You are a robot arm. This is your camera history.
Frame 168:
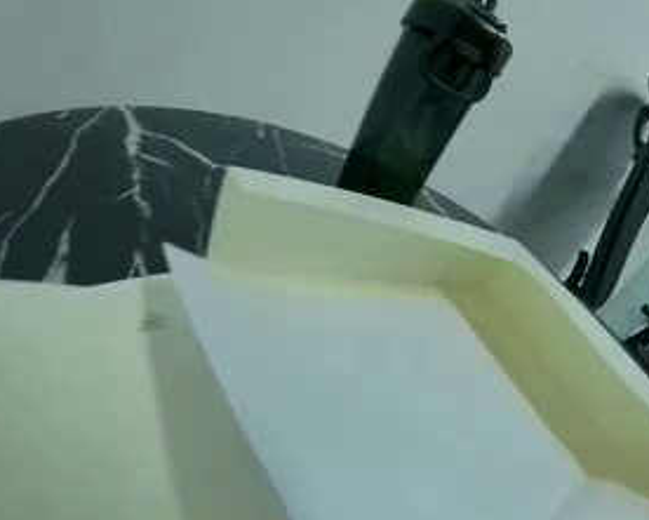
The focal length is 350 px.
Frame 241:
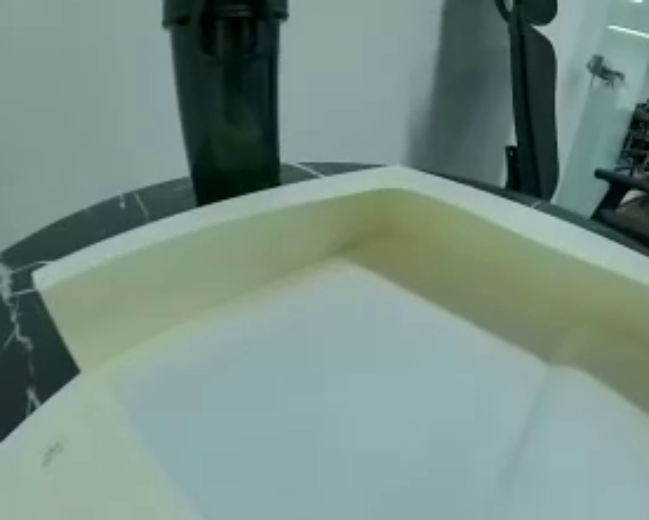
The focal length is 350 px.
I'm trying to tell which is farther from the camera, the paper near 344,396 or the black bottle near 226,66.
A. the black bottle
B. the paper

A

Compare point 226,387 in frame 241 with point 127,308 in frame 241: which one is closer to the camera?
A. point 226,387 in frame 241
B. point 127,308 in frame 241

A

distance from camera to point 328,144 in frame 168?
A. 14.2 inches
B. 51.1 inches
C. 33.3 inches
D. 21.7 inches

D

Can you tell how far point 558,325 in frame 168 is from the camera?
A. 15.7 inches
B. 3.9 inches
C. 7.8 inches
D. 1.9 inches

C

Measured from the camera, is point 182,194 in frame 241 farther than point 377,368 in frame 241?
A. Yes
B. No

A

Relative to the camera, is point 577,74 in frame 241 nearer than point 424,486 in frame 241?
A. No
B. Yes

A

